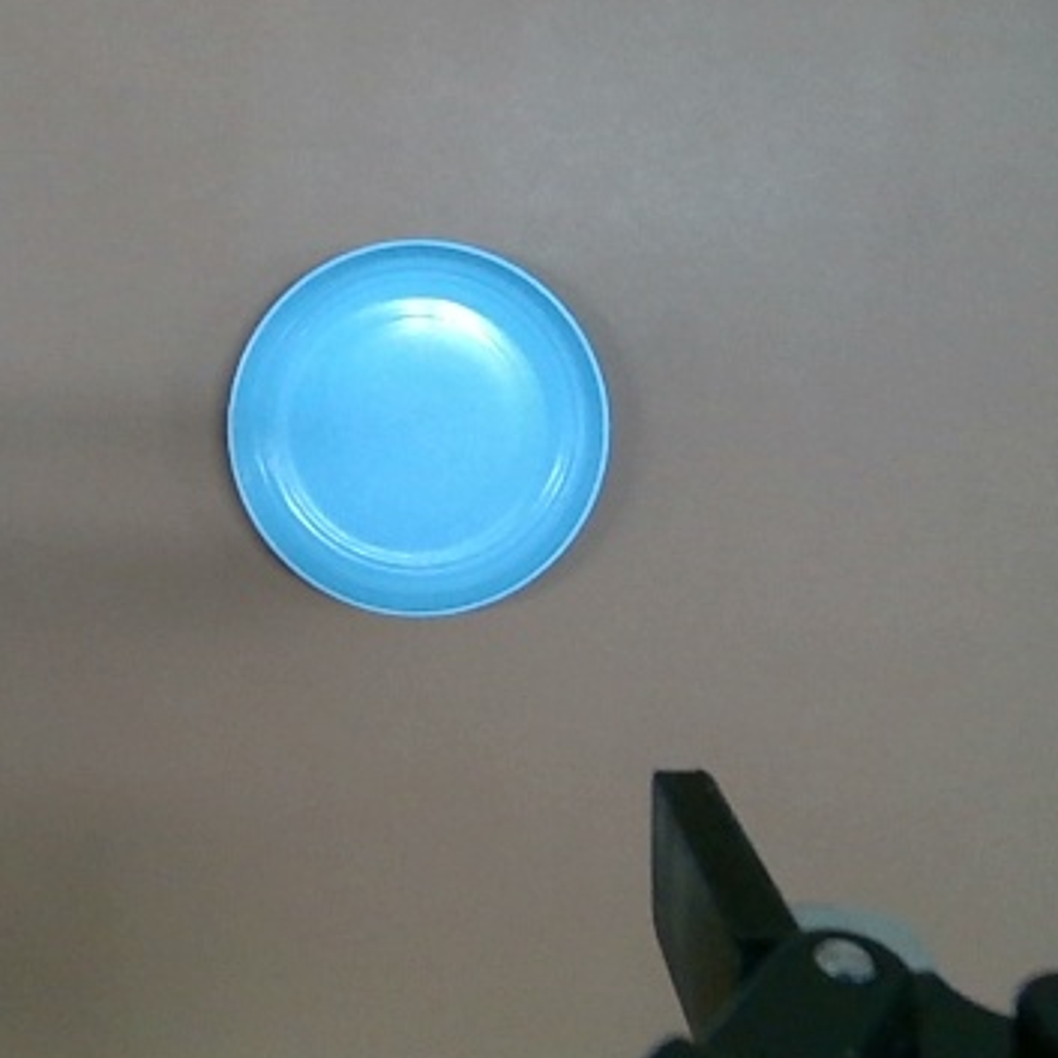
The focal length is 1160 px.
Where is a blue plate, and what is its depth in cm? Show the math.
Position in the image: (421, 409)
Opposite edges: (229, 427), (606, 427)
Size in the image = 606 − 229 = 377 px
Physical size ≈ 19.6 cm
Distance = focal length × physical size / size in the image = 1160 × 19.6 / 377 = 60.3 cm
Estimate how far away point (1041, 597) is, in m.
0.627
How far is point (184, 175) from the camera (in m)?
0.614
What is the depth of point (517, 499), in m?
0.620
